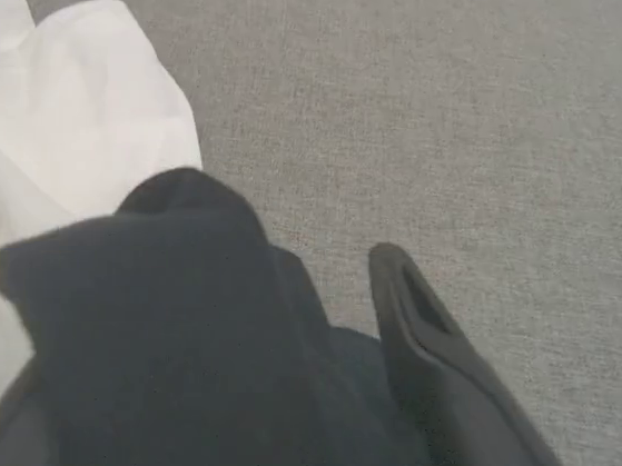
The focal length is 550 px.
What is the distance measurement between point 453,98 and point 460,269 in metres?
0.09

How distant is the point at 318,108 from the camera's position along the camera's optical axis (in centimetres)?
23.1

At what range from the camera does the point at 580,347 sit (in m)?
0.20

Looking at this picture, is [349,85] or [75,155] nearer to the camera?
[75,155]

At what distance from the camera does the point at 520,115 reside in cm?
25.0

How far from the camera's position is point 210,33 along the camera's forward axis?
9.65 inches

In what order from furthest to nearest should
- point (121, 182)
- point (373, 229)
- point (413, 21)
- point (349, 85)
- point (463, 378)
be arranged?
point (413, 21), point (349, 85), point (373, 229), point (121, 182), point (463, 378)

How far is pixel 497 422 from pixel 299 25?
223 mm

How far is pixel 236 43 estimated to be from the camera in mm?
243

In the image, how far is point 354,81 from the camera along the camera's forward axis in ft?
0.80

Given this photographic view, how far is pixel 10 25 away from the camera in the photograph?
0.665 ft

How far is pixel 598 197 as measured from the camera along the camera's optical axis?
23.5 centimetres

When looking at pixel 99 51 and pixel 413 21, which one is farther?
pixel 413 21

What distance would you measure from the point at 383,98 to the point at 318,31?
5.0 cm

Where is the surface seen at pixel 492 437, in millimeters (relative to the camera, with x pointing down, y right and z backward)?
(26, 22, -74)

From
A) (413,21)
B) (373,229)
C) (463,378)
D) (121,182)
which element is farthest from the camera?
(413,21)

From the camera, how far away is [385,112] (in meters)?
0.24

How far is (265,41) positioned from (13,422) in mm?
214

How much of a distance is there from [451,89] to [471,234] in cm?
7.5

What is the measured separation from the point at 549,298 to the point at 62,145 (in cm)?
17.8

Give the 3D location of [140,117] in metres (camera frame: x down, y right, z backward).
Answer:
(-0.042, -0.061, -0.189)

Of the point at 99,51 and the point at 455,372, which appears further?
the point at 99,51

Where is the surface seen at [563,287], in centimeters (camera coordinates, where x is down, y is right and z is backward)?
(1.9, 8.9, -21.0)
